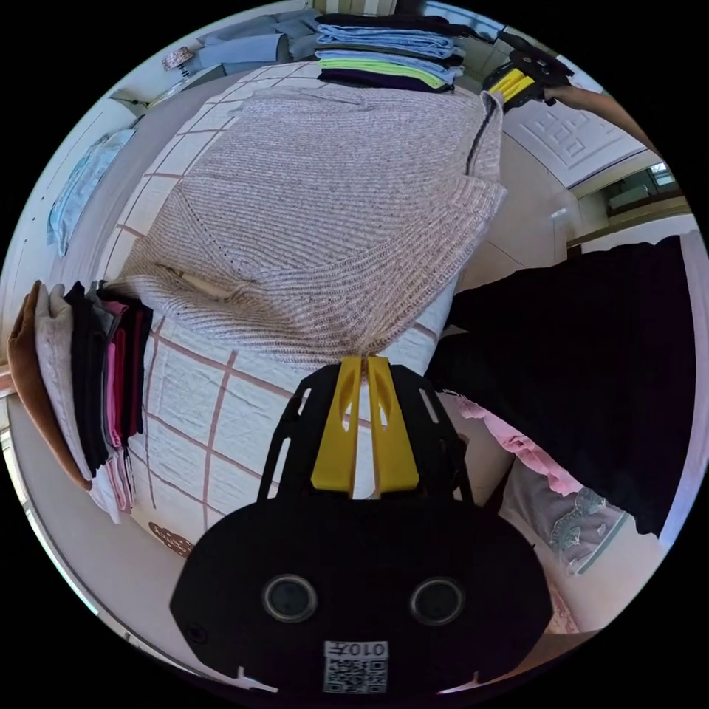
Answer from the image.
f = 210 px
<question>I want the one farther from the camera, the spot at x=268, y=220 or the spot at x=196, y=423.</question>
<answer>The spot at x=196, y=423</answer>
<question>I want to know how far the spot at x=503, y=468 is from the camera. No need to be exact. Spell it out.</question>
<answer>One thousand nine millimetres</answer>
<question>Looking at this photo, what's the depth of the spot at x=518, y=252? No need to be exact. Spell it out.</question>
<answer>Nine hundred eighty-four millimetres</answer>
